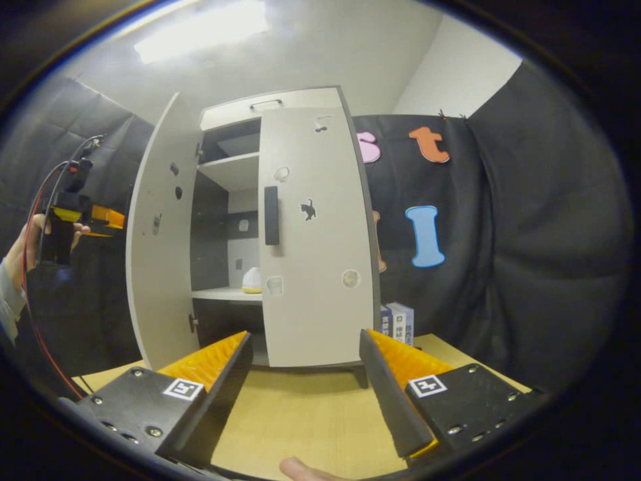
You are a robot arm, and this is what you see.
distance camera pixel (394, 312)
552 mm.
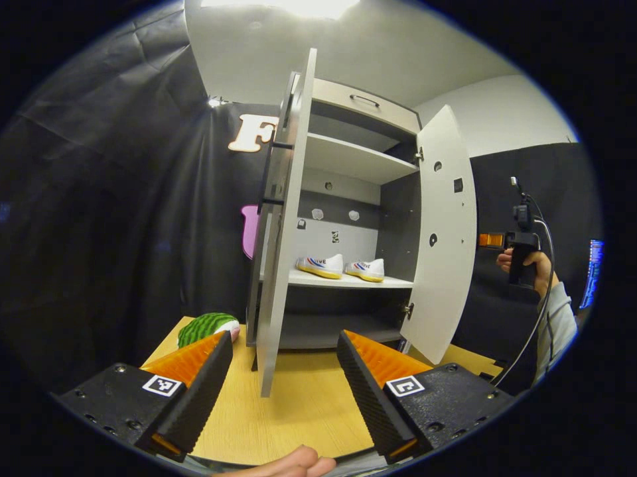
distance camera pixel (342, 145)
553 mm.
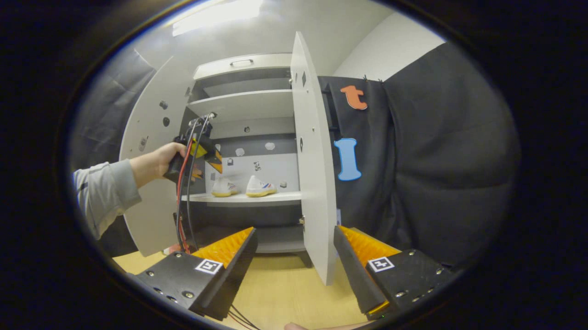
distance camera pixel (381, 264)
63 mm.
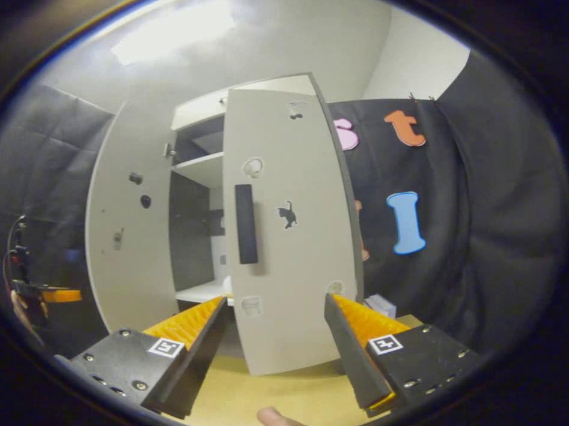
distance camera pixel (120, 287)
280 mm.
